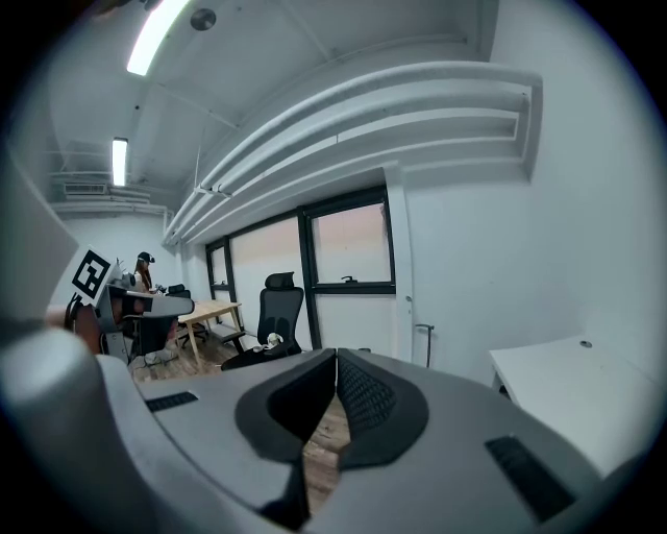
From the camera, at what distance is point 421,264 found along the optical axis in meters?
0.969

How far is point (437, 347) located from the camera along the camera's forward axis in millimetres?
953

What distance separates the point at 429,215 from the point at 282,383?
1145mm

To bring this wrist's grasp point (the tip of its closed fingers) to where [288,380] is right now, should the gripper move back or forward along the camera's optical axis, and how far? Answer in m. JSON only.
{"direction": "back", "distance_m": 0.040}

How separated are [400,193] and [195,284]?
153.72 inches

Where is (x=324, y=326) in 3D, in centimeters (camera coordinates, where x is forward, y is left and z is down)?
(172.5, 12.3, 63.3)

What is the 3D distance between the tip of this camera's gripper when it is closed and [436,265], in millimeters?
1060

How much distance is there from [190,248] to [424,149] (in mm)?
4238

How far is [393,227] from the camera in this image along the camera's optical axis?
0.988 meters

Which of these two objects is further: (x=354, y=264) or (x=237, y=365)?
(x=354, y=264)

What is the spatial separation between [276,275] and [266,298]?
262 millimetres

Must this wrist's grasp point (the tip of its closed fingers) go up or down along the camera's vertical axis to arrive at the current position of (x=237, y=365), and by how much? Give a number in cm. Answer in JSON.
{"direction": "down", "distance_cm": 69.8}

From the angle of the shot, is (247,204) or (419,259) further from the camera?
(247,204)

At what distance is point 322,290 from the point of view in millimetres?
1630

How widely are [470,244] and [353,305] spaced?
1110 mm

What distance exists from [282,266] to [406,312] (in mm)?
1490

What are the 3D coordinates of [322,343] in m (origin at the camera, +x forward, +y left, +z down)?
(1.769, 0.154, 0.861)

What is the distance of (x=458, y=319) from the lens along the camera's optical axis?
880 millimetres

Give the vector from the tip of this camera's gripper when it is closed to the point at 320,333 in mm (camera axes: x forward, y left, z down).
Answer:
(1647, 167, 668)

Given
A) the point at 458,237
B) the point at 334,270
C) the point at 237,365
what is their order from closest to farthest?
the point at 458,237
the point at 237,365
the point at 334,270

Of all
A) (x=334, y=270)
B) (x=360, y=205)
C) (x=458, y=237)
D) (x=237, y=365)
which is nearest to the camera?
(x=458, y=237)

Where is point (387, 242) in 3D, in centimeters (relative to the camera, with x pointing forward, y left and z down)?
(133.5, -45.4, -25.2)

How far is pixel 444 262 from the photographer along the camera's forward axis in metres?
0.900

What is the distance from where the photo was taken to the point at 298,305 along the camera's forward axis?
4.412ft

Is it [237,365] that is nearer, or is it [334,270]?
[237,365]

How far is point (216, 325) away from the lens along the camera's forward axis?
9.108 feet

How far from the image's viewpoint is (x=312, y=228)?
166.1 centimetres
